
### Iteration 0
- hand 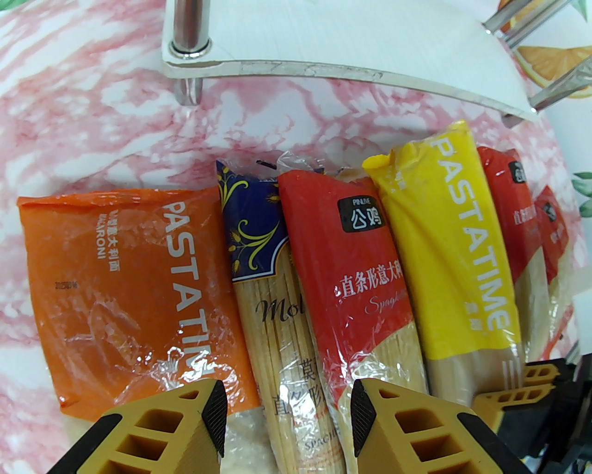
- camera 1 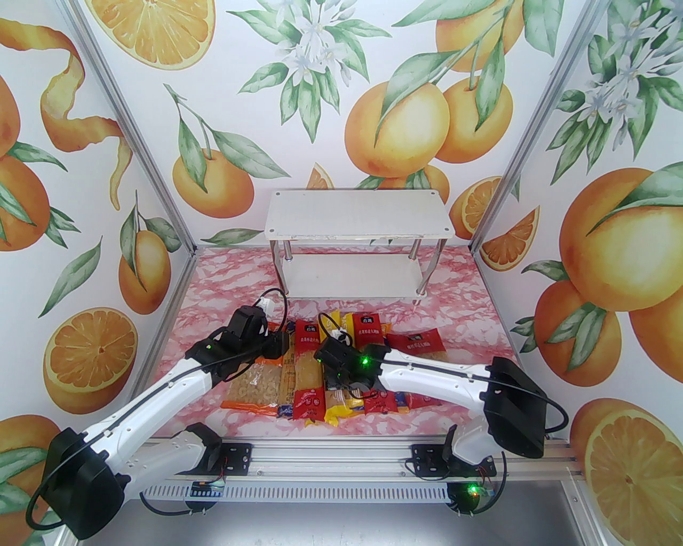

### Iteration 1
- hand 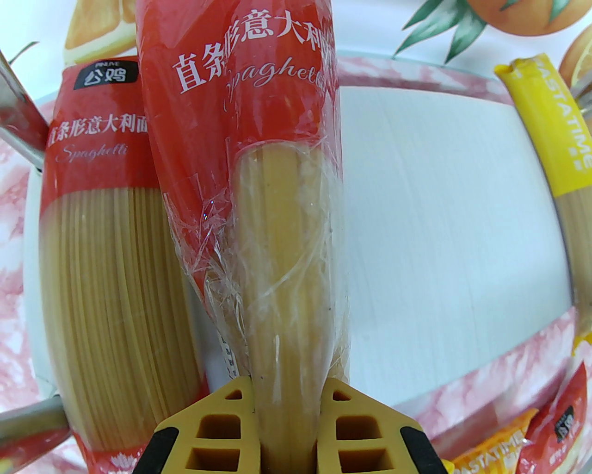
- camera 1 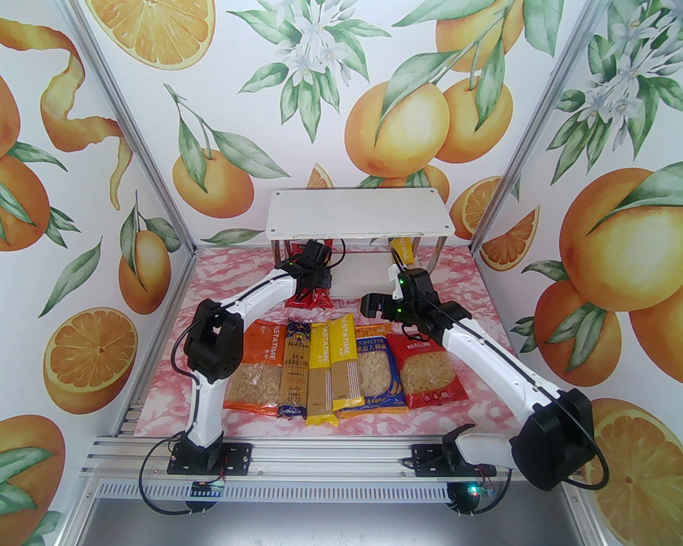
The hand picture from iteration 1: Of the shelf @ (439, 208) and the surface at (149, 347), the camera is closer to the surface at (149, 347).
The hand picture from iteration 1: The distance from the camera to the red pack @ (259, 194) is 2.3 in.
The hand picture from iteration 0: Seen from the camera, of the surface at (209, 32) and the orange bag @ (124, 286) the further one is the surface at (209, 32).
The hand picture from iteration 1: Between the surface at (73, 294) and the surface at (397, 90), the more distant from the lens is the surface at (397, 90).
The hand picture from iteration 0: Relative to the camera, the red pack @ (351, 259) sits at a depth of 6.8 in.
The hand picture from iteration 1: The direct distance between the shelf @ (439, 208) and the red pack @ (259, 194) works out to 6.0 in.
